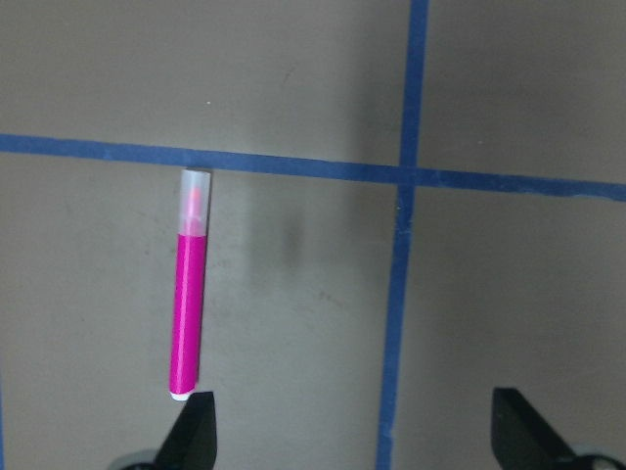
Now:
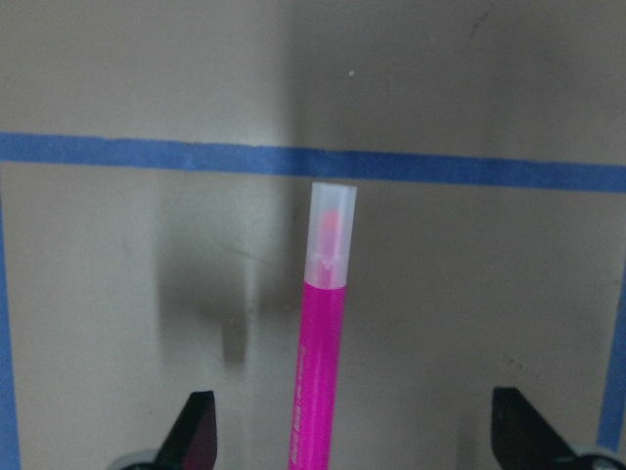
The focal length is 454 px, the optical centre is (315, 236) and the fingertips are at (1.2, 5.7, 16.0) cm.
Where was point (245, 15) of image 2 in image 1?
[141, 64]
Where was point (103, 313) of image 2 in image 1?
[53, 251]
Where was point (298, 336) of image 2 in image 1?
[176, 268]
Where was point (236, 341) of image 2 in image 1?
[137, 272]
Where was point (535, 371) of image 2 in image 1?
[338, 300]
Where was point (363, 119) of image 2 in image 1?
[216, 131]
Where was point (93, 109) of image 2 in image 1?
[49, 120]
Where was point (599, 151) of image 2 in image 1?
[369, 156]
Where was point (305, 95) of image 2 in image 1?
[180, 115]
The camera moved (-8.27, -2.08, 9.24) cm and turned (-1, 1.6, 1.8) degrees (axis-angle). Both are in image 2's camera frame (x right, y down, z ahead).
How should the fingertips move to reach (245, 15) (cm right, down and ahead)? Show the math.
Same point in image 1: (141, 64)
Lens distortion: small
Without the rotation = (141, 64) rotated by (1, -1.6, -1.8) degrees = (119, 59)
Parallax in x = 119 - 245 = -126 px
Pixels from centre = 119 - 315 = -196 px
Depth = (focal length * move right - pixels from centre * move ahead) / parallax = (454 * (-8.27) - (-196) * 9.24) / (-126) = (-3754.58 - (-1811.04)) / (-126) = -1943.54 / (-126) = 15.4 cm
Right of the camera = (x - centre x) * depth / focal length = (245 - 315) * 15.4 / 454 = -2.4 cm
Down from the camera = (y - centre y) * depth / focal length = (15 - 236) * 15.4 / 454 = -7.5 cm
Offset = (right, down, depth) - fingertips = (-2.4, -7.5, 15.4) - (1.2, 5.7, 16.0) = (-3.6, -13.2, -0.6) cm
Between the fingers? no
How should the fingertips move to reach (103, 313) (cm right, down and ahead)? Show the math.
Same point in image 1: (53, 251)
Lens distortion: small
Without the rotation = (53, 251) rotated by (1, -1.6, -1.8) degrees = (36, 252)
Parallax in x = 36 - 103 = -67 px
Pixels from centre = 36 - 315 = -279 px
Depth = (focal length * move right - pixels from centre * move ahead) / parallax = (454 * (-8.27) - (-279) * 9.24) / (-67) = (-3754.58 - (-2577.96)) / (-67) = -1176.62 / (-67) = 17.6 cm
Right of the camera = (x - centre x) * depth / focal length = (103 - 315) * 17.6 / 454 = -8.2 cm
Down from the camera = (y - centre y) * depth / focal length = (313 - 236) * 17.6 / 454 = 3.0 cm
Offset = (right, down, depth) - fingertips = (-8.2, 3.0, 17.6) - (1.2, 5.7, 16.0) = (-9.4, -2.7, 1.6) cm
Between the fingers? no
